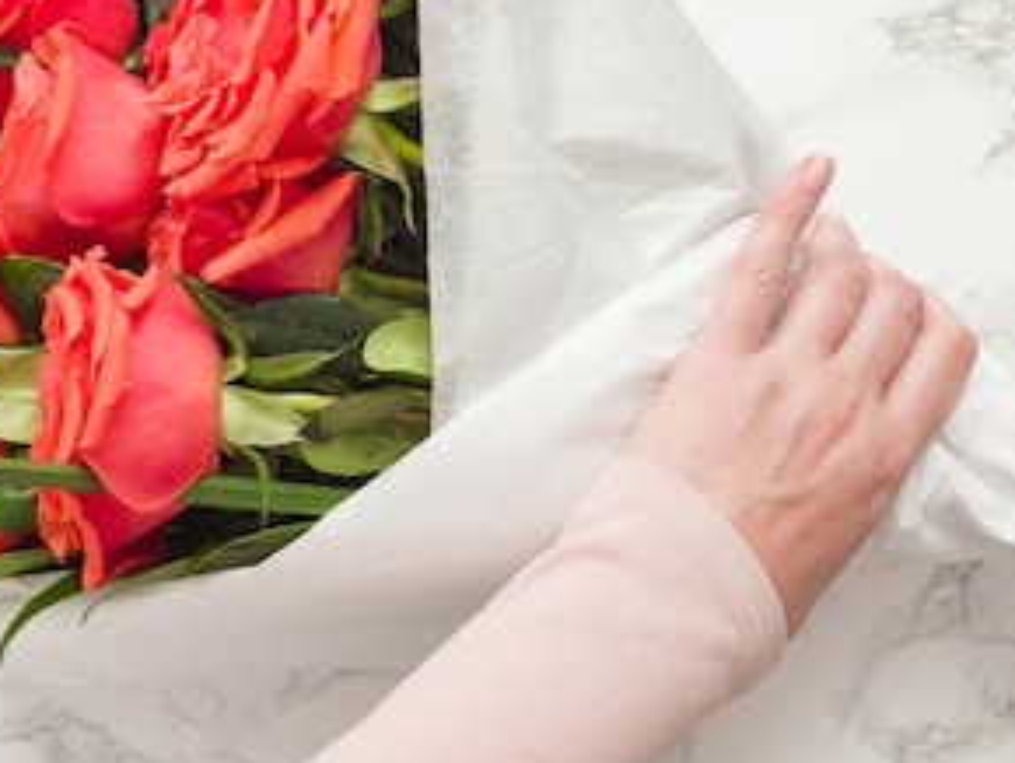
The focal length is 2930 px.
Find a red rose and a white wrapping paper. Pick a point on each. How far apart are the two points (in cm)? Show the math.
Red rose: at (124, 411), depth ≈ 90.2 cm
White wrapping paper: at (600, 327), depth ≈ 98.8 cm
Difference in the image plane ≈ 14.7 cm
Depth difference = 98.8 - 90.2 = 8.6 cm
Distance = √(difference in the image plane² + depth difference²) = √(14.7² + 8.6²) = 17.0 cm
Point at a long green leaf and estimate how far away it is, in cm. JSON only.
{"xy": [54, 477], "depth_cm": 91.6}
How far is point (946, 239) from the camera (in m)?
1.183
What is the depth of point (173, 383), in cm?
91.6
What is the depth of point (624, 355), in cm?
99.0
